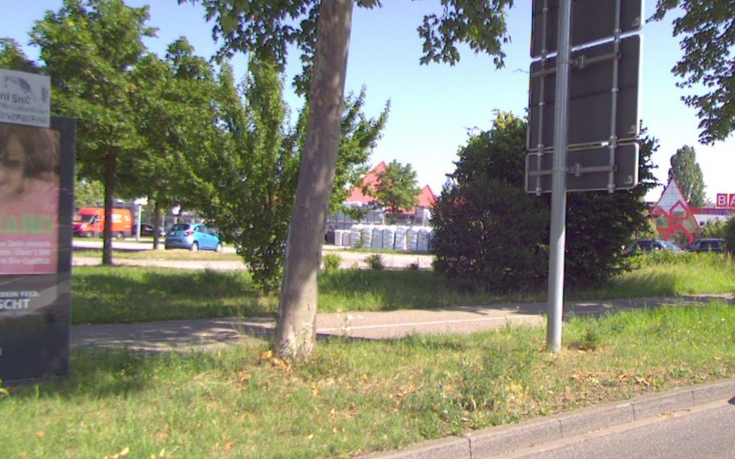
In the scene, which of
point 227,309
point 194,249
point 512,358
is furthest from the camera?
point 194,249

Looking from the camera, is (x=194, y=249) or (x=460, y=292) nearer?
(x=460, y=292)

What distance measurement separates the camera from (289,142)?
14.6 meters

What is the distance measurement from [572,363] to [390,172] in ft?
199

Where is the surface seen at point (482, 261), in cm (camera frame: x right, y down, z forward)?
(284, 75, 1799)

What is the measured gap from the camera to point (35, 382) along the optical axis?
6.32 m

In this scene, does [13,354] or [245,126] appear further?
[245,126]

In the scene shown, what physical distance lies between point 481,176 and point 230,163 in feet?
23.7

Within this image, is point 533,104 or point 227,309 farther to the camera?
point 227,309

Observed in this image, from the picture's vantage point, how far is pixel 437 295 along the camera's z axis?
52.4 feet

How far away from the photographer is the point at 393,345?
910cm

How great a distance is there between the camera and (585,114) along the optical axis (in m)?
8.99

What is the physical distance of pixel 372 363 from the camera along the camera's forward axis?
7655mm

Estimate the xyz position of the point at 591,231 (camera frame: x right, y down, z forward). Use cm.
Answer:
(604, 6, 1943)

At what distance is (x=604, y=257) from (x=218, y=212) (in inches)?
399

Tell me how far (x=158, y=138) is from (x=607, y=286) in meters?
13.0

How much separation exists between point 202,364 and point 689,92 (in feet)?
44.2

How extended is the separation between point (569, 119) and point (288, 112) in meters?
7.50

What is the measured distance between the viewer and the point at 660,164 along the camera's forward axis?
1964cm

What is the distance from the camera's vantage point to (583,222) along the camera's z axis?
733 inches

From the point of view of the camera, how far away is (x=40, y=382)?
251 inches

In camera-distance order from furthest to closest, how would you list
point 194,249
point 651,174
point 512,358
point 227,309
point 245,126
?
point 194,249 > point 651,174 > point 245,126 > point 227,309 > point 512,358

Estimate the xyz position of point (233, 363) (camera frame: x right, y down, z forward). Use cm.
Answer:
(-113, 111, 649)
